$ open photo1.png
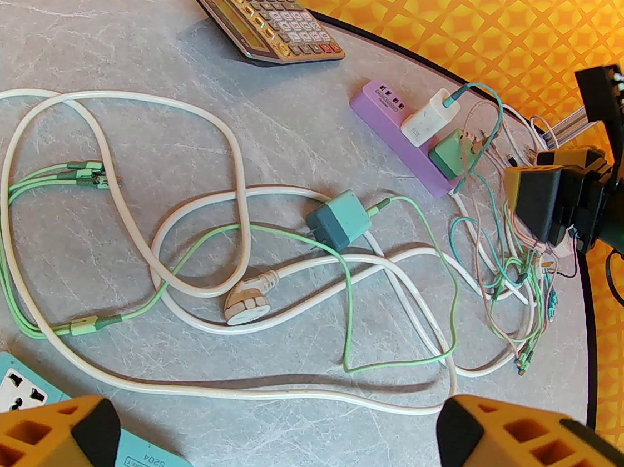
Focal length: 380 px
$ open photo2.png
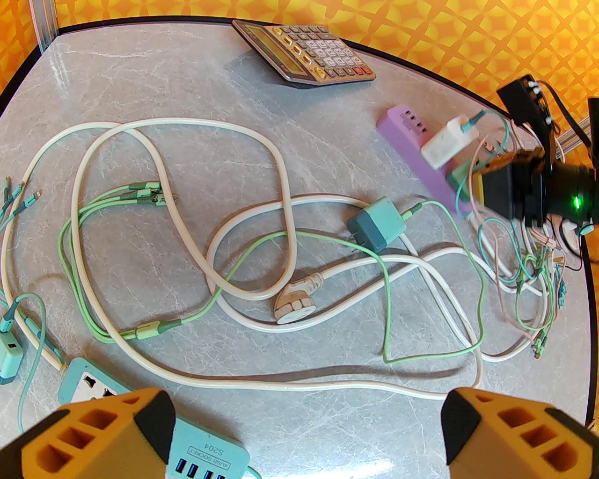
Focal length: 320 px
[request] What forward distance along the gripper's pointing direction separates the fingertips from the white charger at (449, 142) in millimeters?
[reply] 263 millimeters
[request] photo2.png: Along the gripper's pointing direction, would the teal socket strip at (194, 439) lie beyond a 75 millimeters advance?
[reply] no
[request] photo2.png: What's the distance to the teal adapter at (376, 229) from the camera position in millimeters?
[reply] 289 millimeters
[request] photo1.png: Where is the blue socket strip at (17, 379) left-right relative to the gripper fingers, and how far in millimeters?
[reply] left: 163 millimeters
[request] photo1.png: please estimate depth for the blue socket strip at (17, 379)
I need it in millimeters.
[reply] 193 millimeters
